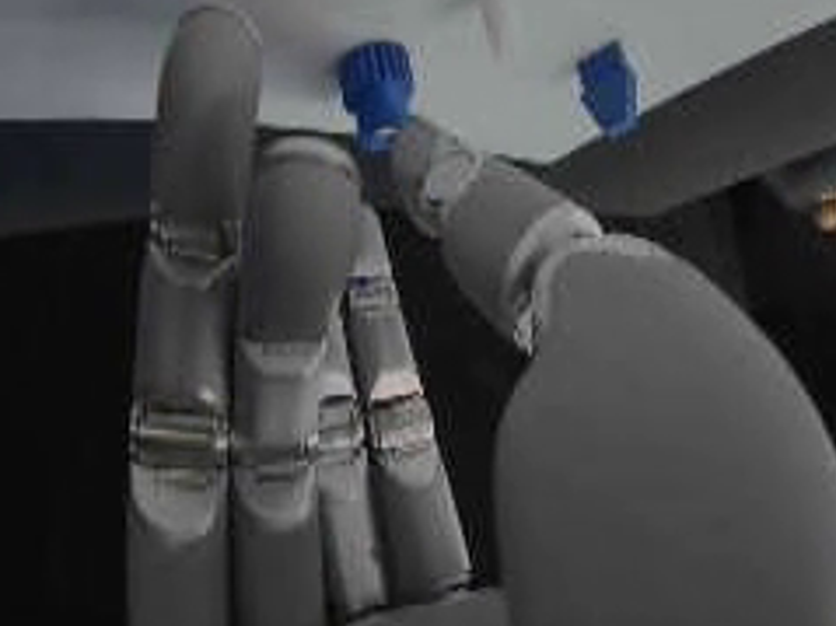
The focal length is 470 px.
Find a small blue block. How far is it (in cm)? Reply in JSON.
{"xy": [379, 82], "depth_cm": 11.9}
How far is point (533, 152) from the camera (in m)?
0.246
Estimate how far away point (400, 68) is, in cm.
12.3
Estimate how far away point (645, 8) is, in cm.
13.6
